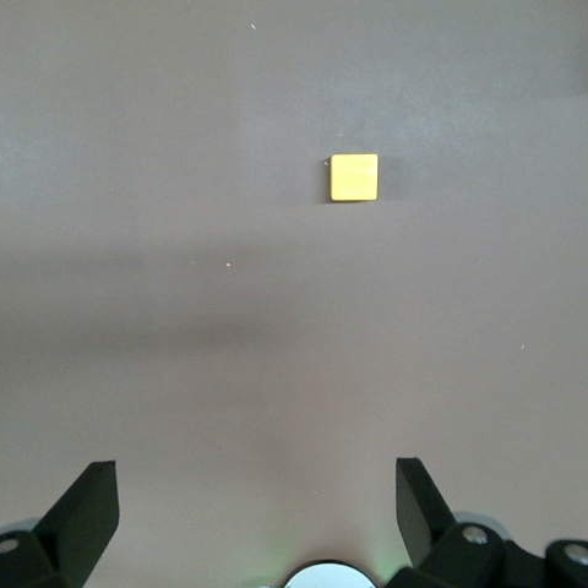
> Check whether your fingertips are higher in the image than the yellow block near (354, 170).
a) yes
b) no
b
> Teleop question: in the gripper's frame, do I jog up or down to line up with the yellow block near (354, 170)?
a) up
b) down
a
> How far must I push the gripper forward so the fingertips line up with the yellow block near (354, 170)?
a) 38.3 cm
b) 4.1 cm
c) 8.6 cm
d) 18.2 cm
a
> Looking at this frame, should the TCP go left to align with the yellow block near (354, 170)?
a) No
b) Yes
a
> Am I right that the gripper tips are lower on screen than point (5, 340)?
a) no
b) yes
b
